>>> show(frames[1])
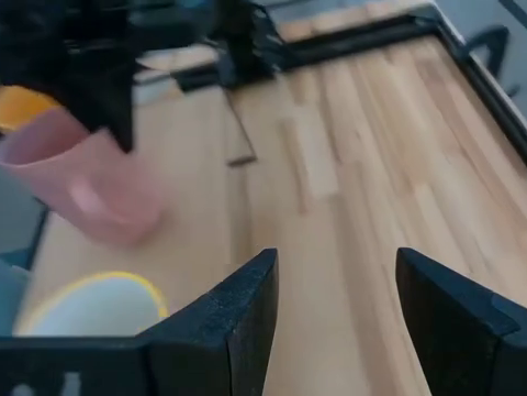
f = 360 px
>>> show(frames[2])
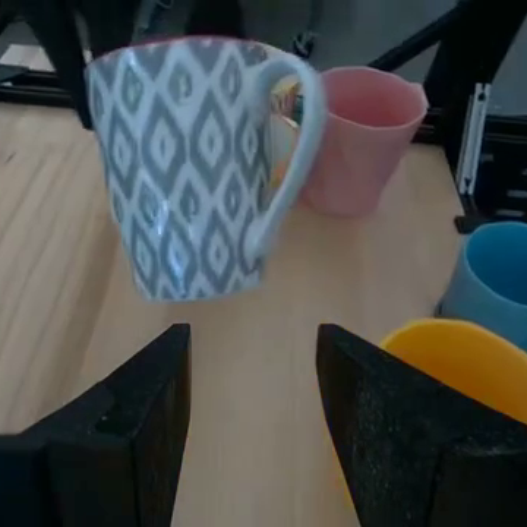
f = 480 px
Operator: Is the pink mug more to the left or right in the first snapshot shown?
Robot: left
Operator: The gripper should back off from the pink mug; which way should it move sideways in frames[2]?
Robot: left
